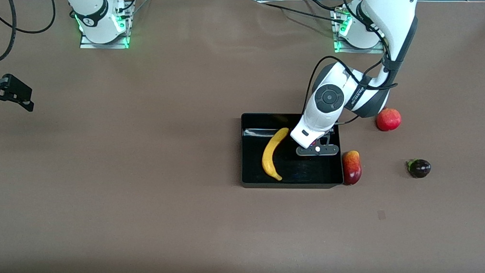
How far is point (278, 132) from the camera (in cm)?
110.3
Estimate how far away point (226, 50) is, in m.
1.24
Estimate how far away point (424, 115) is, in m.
1.16
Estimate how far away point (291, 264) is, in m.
1.00
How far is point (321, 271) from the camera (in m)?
0.99
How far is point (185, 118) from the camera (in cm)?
116.2
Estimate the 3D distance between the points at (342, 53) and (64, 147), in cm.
110.6
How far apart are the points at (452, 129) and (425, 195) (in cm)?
28.1
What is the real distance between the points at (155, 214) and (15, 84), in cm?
57.9
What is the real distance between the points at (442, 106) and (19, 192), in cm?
155.1
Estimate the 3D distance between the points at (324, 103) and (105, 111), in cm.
80.7
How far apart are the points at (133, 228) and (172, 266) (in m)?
0.18
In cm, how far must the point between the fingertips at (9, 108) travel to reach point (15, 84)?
10.4
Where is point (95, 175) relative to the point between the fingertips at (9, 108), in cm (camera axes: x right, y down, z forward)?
0.9, 17.1, 41.1
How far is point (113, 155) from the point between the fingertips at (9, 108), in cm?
45.0
